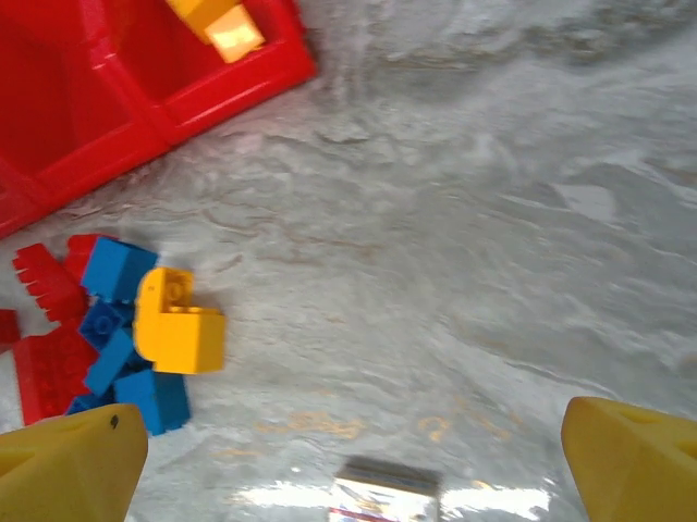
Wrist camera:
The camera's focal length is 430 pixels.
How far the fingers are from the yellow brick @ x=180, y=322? 0.217 meters
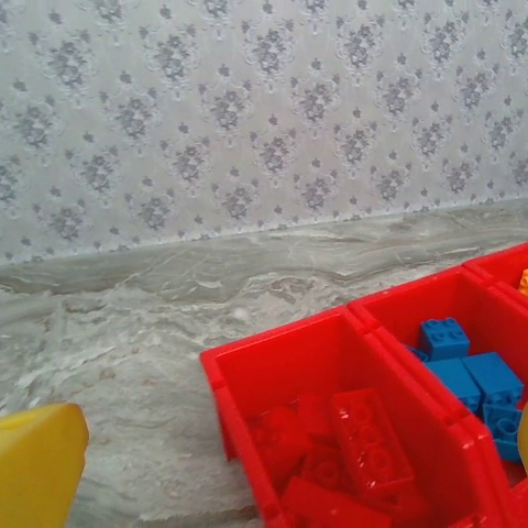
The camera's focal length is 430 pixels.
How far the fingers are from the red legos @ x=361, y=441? 0.197 meters
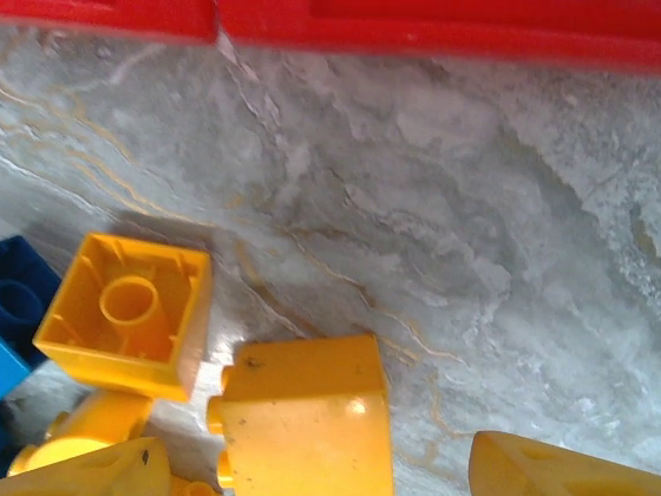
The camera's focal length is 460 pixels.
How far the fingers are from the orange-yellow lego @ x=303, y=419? 0.012 meters
